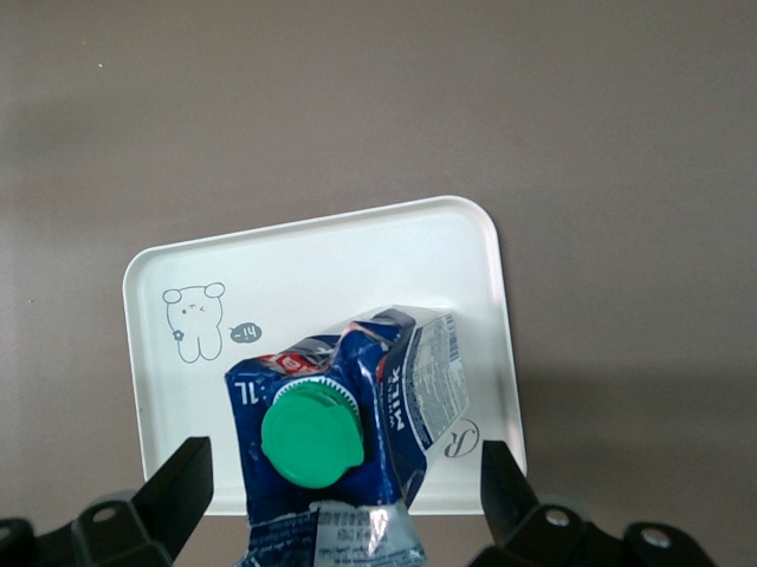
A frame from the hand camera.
Prompt: how should u move the fingers to reach the tray at column 256, row 289 (side, height, depth)
Measure in meters.
Response: 0.087 m left, 0.032 m up, 0.207 m forward

Prompt: how should u move the fingers to reach the green cap at column 311, row 431 (side, height, depth)
Measure in meters.
Response: 0.011 m left, 0.018 m up, 0.022 m back

